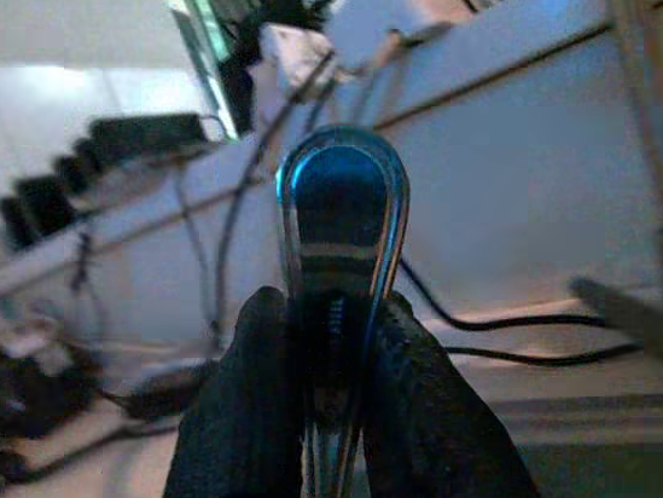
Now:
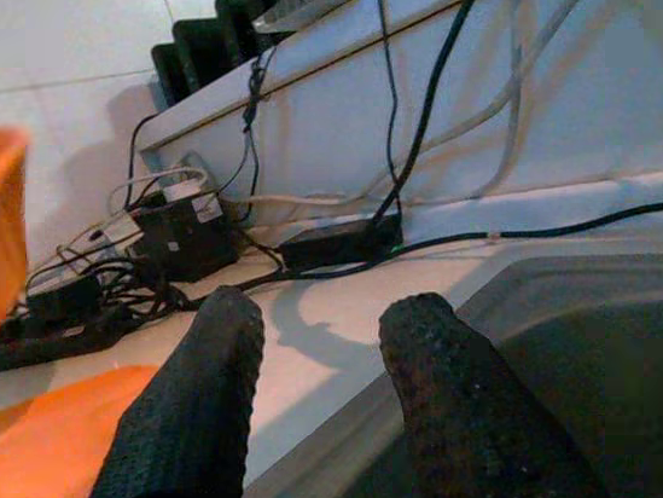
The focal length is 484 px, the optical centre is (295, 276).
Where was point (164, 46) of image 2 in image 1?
[6, 199]
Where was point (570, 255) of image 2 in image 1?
hidden
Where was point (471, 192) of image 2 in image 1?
hidden
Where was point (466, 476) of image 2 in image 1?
on the gripper
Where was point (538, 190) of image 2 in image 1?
hidden
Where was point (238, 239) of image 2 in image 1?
[88, 386]
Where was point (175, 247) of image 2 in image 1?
[19, 406]
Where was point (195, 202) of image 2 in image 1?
[40, 356]
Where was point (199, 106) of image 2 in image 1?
[39, 260]
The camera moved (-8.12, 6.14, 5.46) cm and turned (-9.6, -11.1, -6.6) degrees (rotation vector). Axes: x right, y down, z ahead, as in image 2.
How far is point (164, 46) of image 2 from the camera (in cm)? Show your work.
Same point in image 1: (6, 199)
Lens distortion: small
With the camera's turn undone = (6, 199) rotated by (9.6, 11.1, 6.6) degrees = (126, 97)
Disparity in y = 97 - 46 = 51 px
Pixels from centre = 97 - 276 = -179 px
Depth = (focal length * move down - pixels from centre * move ahead) / disparity = (484 * 6.14 - (-179) * 5.46) / 51 = (2971.76 - (-977.34)) / 51 = 3949.1 / 51 = 77.4 cm
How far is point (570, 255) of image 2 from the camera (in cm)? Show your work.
Same point in image 1: hidden, so can't triangulate
Estimated depth ~ 34.4 cm
